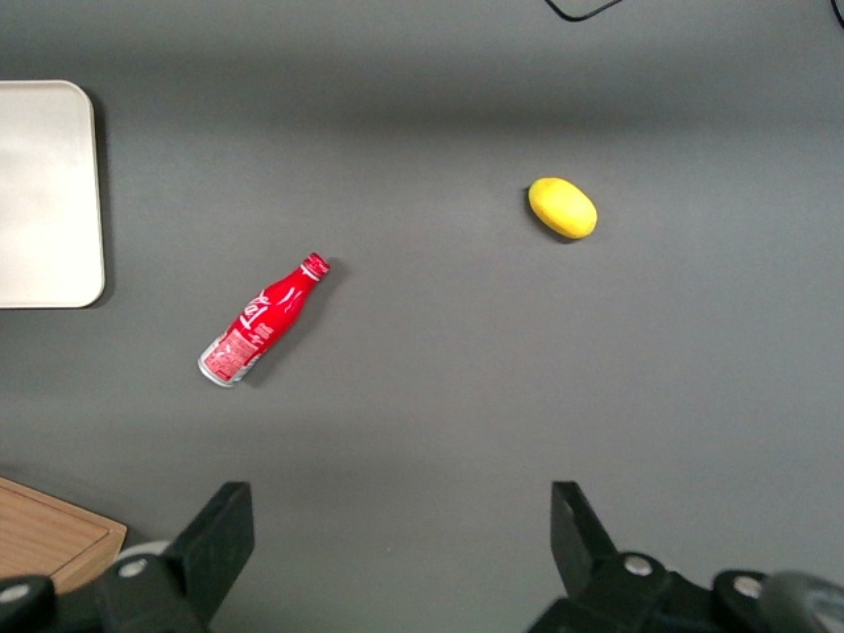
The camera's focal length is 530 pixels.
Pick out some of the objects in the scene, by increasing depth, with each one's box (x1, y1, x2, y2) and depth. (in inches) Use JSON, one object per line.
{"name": "yellow lemon", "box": [528, 177, 597, 239], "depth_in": 21.2}
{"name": "red soda bottle", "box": [198, 253, 330, 388], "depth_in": 21.4}

